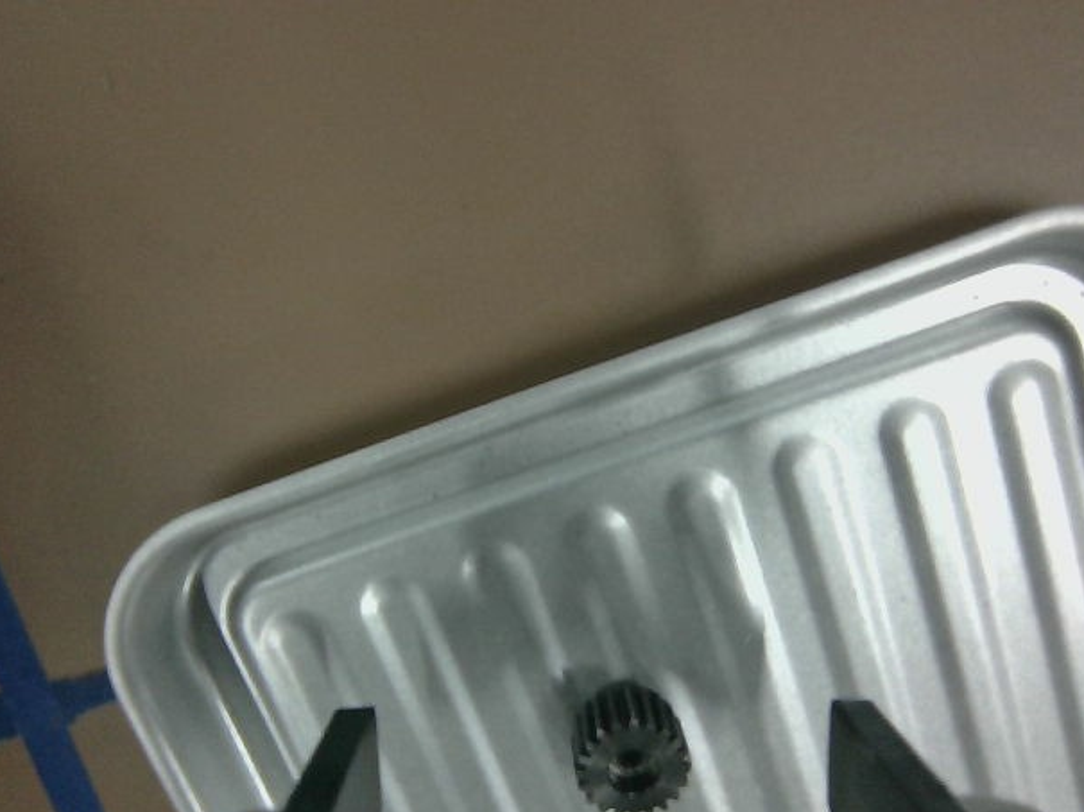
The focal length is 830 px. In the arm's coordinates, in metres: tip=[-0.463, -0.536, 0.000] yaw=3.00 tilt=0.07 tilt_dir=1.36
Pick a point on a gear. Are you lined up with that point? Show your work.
Gear: pixel (631, 751)
Going straight down, the gripper lands at: (600, 736)
Offset right in the image ≈ 0.005 m
Offset up in the image ≈ 0.002 m
Image right, in the arm's axes = (cos(yaw), sin(yaw)) = (cos(3.00), sin(3.00)) = (-0.990, 0.141)
Image up, in the arm's axes = (-sin(yaw), cos(yaw)) = (-0.141, -0.990)
Move = offset right × image right + offset up × image up = 0.005 × (-0.990, 0.141) + 0.002 × (-0.141, -0.990) = (-0.005, -0.001) m
Goal = tip + move = (-0.463, -0.536) + (-0.005, -0.001) = (-0.468, -0.537) m
Distance to move = √((-0.005)² + (-0.001)²) = 0.005 m
Lined up (within 0.02 m)? 0.005 < 0.02, so yes
